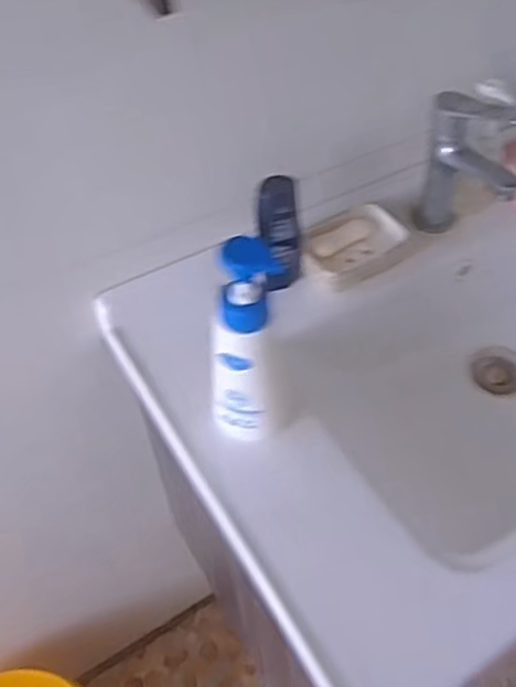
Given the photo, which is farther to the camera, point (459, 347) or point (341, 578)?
point (459, 347)

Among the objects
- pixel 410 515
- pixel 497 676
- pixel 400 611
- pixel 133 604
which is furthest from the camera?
pixel 133 604

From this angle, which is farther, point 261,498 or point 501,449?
point 501,449

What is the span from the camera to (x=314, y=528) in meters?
0.612

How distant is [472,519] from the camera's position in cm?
80.8

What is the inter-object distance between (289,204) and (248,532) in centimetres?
31.4

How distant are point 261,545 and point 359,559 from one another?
0.269 feet

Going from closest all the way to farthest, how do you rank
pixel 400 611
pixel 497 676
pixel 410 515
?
pixel 400 611 → pixel 410 515 → pixel 497 676

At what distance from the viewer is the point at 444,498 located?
0.812 meters

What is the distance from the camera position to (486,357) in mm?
859

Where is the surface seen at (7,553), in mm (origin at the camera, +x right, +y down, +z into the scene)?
(-446, 378, 1396)

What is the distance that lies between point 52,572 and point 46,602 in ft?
0.199

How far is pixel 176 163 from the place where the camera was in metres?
1.283

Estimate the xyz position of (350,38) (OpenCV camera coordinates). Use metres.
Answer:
(0.131, -0.429, 0.979)

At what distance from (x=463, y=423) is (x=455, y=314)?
13.4cm

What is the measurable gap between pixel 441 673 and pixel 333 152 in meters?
0.809

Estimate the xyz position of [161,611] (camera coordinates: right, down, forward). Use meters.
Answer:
(-0.175, 0.508, 1.430)

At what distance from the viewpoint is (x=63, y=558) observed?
55.61 inches

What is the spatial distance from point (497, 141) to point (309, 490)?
1.525 ft

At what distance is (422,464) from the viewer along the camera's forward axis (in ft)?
2.681

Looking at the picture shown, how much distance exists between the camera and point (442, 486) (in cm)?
81.5

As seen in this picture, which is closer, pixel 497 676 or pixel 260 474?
pixel 260 474

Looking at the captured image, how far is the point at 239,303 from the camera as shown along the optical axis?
1.797ft
